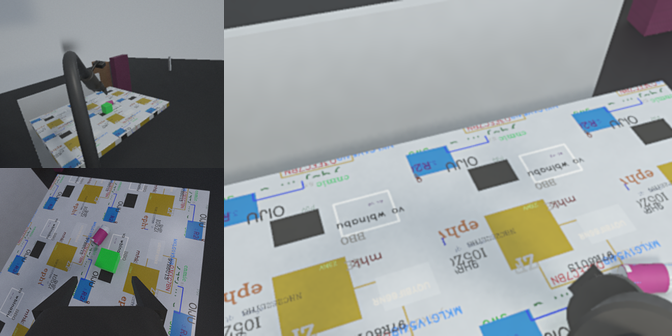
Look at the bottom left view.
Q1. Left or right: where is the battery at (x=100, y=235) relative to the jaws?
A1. left

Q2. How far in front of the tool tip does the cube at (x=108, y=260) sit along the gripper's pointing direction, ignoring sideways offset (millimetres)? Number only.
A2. 115

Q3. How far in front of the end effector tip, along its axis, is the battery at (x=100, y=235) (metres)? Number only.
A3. 0.182

